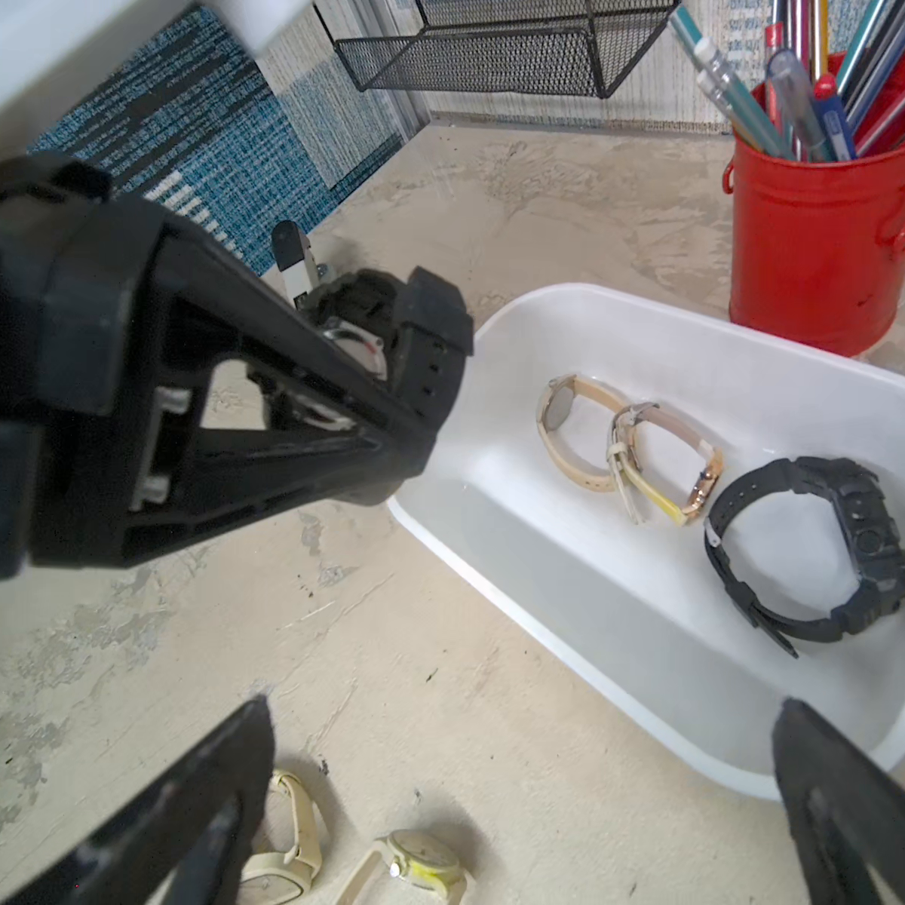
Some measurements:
Since the black watch @ 837,479 won't move, the cream watch @ 409,856 must go to the right in the image to meet it.
The way the black watch @ 837,479 must go, vertically in the frame, to land at the cream watch @ 409,856 is down.
